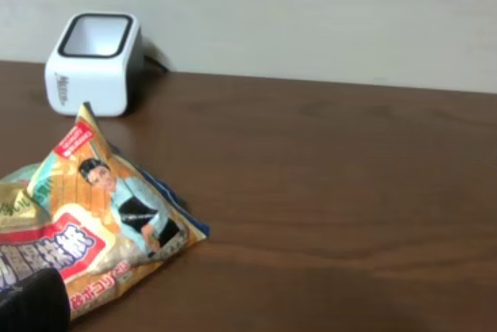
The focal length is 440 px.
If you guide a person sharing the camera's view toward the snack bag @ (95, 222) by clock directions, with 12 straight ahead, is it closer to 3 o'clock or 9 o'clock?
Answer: 9 o'clock.
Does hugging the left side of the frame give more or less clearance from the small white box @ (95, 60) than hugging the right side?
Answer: Less.
